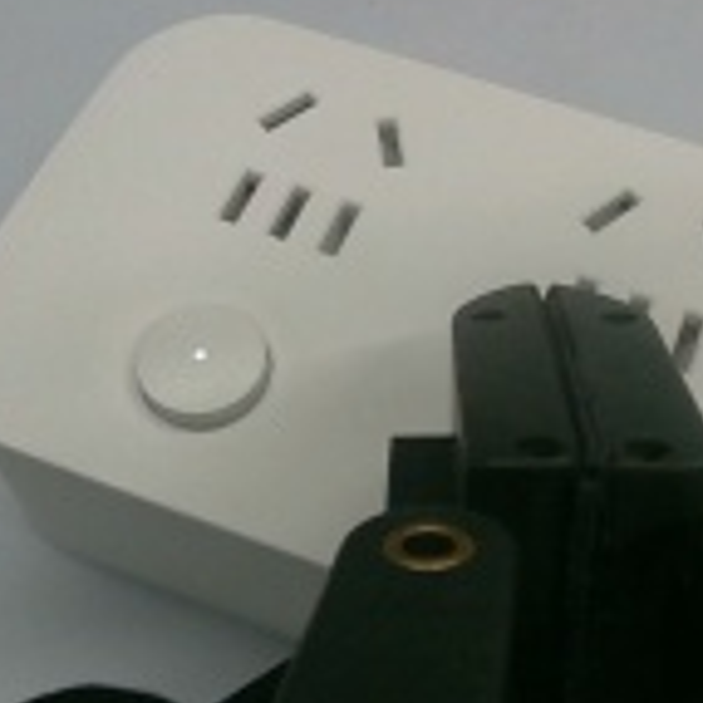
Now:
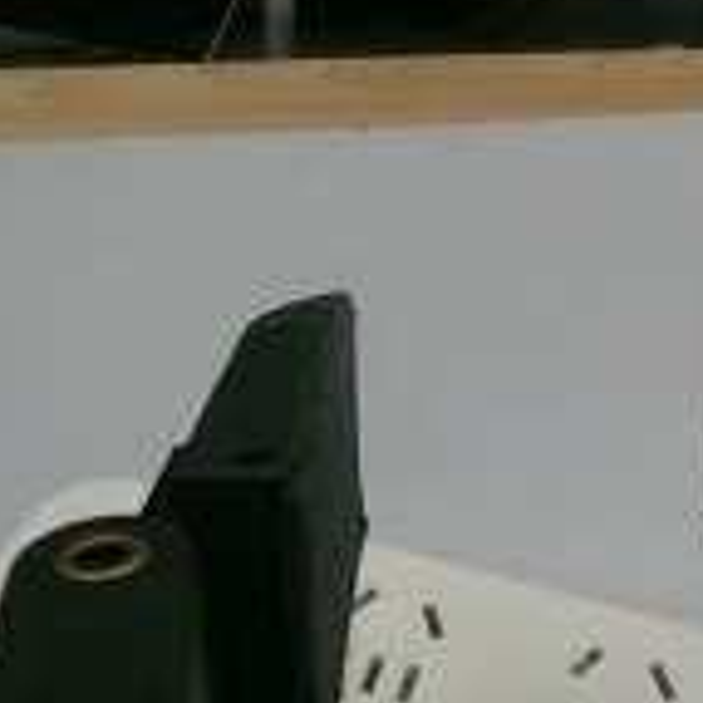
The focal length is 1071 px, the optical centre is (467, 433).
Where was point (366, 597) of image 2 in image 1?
[618, 208]
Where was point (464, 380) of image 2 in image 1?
out of view
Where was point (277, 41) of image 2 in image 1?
out of view
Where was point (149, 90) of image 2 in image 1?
out of view
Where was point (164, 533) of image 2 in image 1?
on the gripper
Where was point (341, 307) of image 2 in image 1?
on the gripper
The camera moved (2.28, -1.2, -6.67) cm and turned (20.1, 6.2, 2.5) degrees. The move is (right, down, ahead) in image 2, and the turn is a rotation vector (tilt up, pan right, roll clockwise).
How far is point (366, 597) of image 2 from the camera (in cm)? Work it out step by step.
Match in image 1: (618, 208)
Lens distortion: small
With the camera's turn undone = (618, 208) rotated by (-20.1, -6.2, -2.5) degrees = (497, 585)
Parallax in x = 497 - 366 = 131 px
Pixels from centre = 497 - 467 = 30 px
Depth = (focal length × move right - pixels from centre × move ahead) / parallax = (1071 × 2.28 - 30 × (-6.67)) / 131 = (2441.88 - (-200.1)) / 131 = 2641.98 / 131 = 20.2 cm
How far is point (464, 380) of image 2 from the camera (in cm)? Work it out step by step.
Match in image 1: out of view, so can't triangulate
Depth by eye ≈ 29.7 cm
